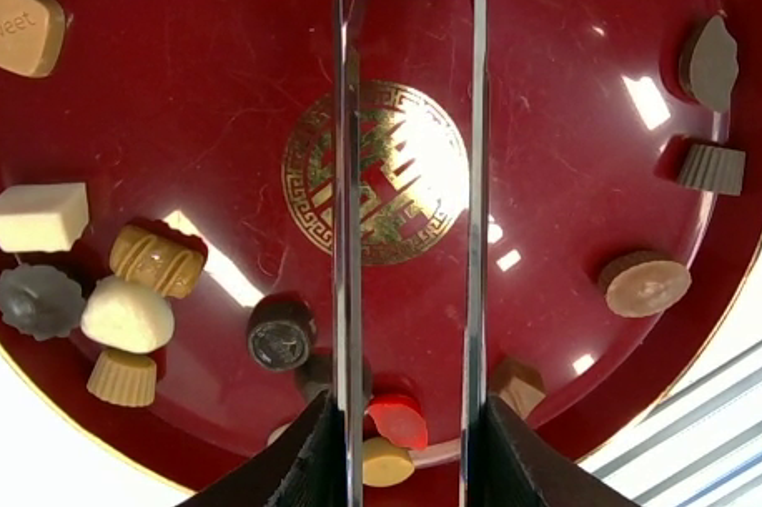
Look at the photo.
**Question:** Keeping the red plate seen at 182,103 fixed, does the gripper need to slide rightward to come in line with it?
(A) No (B) Yes
**Answer:** (A) No

**Question:** In the photo, is the gold emblem seen at 415,162 right or left of the red plate seen at 182,103?
(A) left (B) right
**Answer:** (B) right

